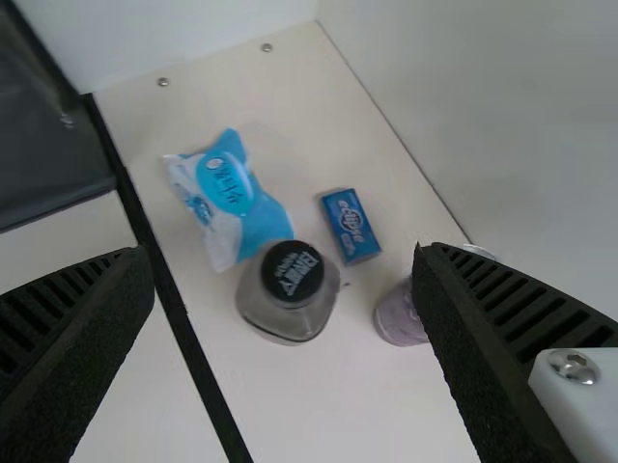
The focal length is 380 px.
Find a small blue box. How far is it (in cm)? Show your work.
Location: (354, 238)
Edge pixels: (336, 191), (363, 259)
Size in the image = √((363 − 336)² + (259 − 191)²) = 73 px
Physical size ≈ 7.9 cm
Depth = focal length × physical size / size in the image = 380 × 7.9 / 73 = 41.1 cm
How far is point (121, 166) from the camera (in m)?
0.417
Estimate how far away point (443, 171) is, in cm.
42.2
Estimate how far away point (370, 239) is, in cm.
39.3
